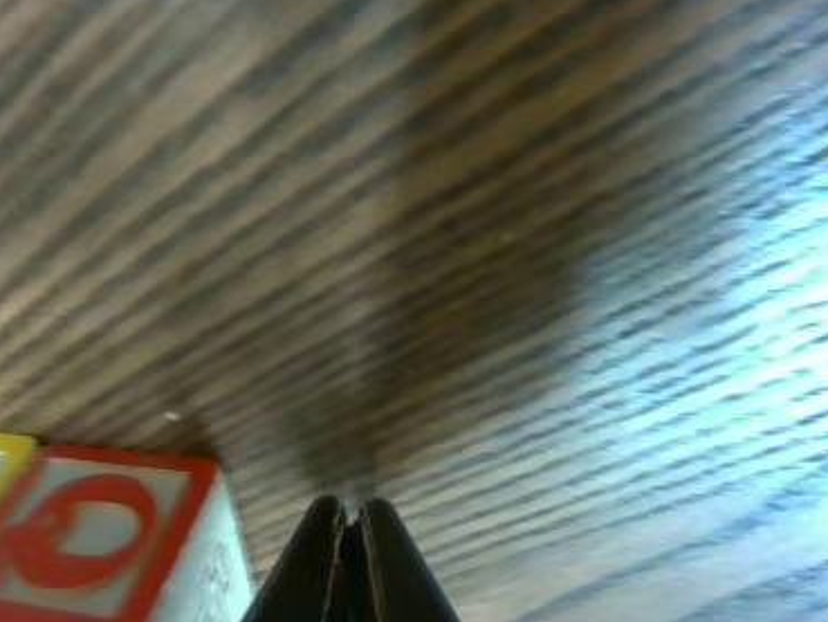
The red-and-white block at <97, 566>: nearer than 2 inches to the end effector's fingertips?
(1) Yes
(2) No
(1) Yes
